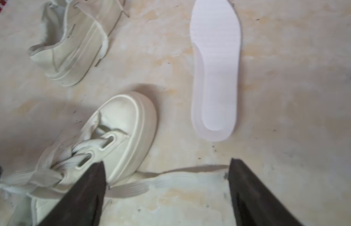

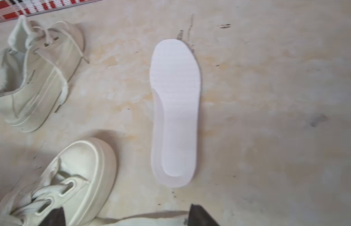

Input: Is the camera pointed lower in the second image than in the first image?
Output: no
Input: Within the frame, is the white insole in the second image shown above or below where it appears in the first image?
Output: below
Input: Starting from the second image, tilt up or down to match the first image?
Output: down
